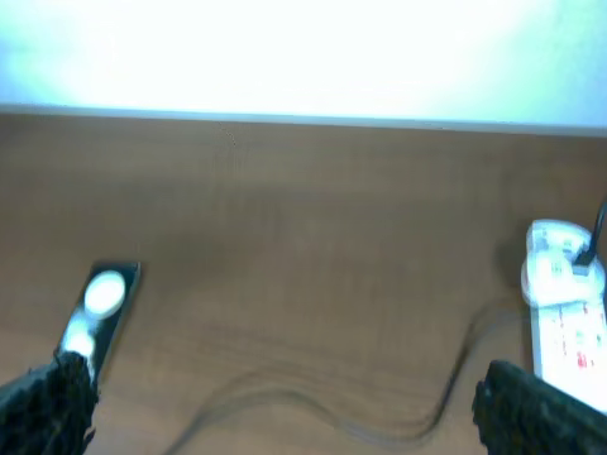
The difference in camera distance, the spot at pixel <579, 103> minus the spot at pixel <555, 278>, is 15 cm.
The estimated depth of the spot at pixel <436, 177> from the camera is 58 cm.
The distance between the lens and the spot at pixel <352, 91> is 62 cm.
The depth at the spot at pixel <238, 149> is 66 cm.
In camera coordinates, the spot at pixel <111, 168> has a depth of 67 cm.
Measured from the camera, the spot at pixel <187, 161> is 66 cm away.
